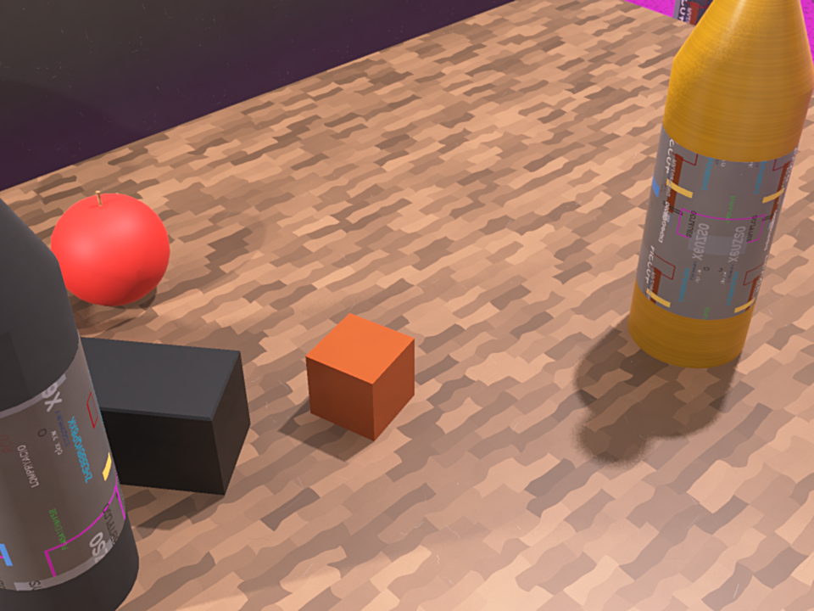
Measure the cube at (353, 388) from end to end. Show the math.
Actual size ≈ 6.4 cm
Edge pixels: (338, 424), (381, 326)
Apparent size = √((381 − 338)² + (424 − 326)²) = 107 px
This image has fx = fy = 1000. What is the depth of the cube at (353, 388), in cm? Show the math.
Distance from the camera = focal length × actual size / apparent size = 1000 × 6.4 / 107 = 59.8 cm
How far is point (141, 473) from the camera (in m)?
0.549
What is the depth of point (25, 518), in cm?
42.9
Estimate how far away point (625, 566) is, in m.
0.515
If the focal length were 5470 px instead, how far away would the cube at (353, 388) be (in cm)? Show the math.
Distance from the camera = focal length × actual size / apparent size = 5470 × 6.4 / 107 = 327.2 cm
